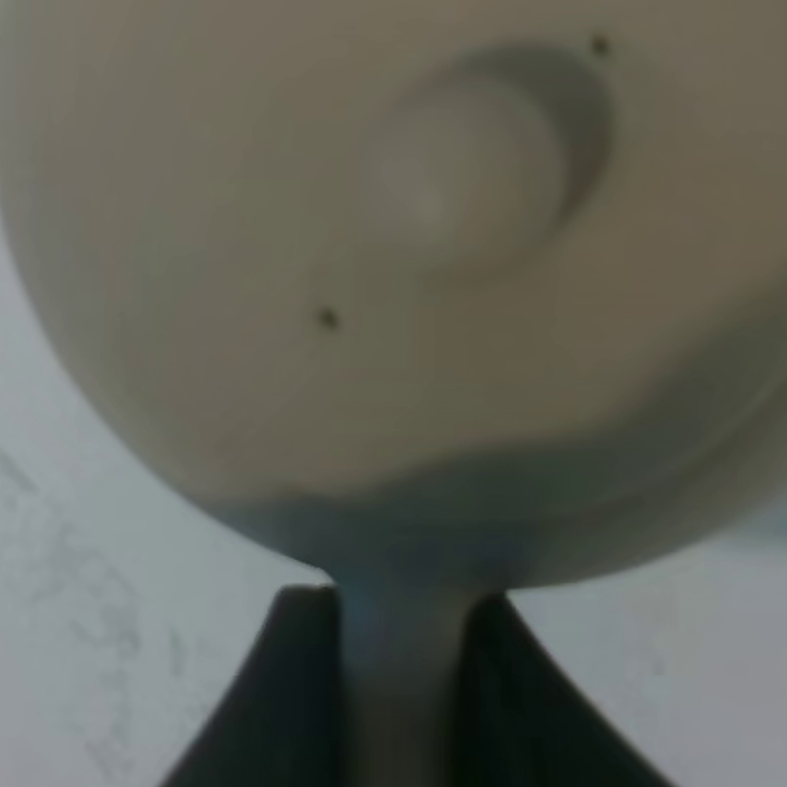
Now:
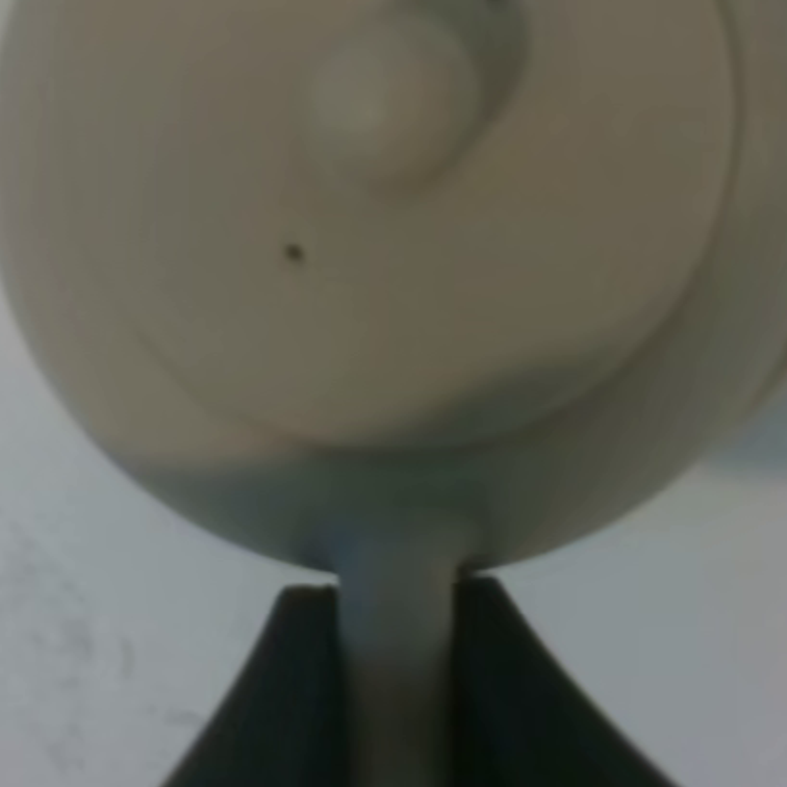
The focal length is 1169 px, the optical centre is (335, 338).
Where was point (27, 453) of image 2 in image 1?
[64, 425]
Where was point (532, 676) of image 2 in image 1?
on the gripper
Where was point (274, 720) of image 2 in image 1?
on the gripper
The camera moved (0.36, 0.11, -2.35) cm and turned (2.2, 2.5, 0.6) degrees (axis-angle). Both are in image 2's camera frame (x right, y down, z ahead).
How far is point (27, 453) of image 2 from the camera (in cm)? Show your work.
In image 1: (64, 425)
Lens distortion: small
Corrected for the turn = (64, 425) rotated by (-2.2, -2.5, -0.6) degrees = (10, 475)
Disparity in y = 475 - 453 = 22 px
Pixels from centre = 475 - 338 = 137 px
Depth = (focal length * move down - pixels from centre * move ahead) / disparity = (1169 * 0.11 - 137 * (-2.35)) / 22 = (128.59 - (-321.95)) / 22 = 450.54 / 22 = 20.5 cm
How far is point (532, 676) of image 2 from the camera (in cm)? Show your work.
In image 1: it moves with the camera, so can't triangulate
Depth by eye ~ 9.5 cm
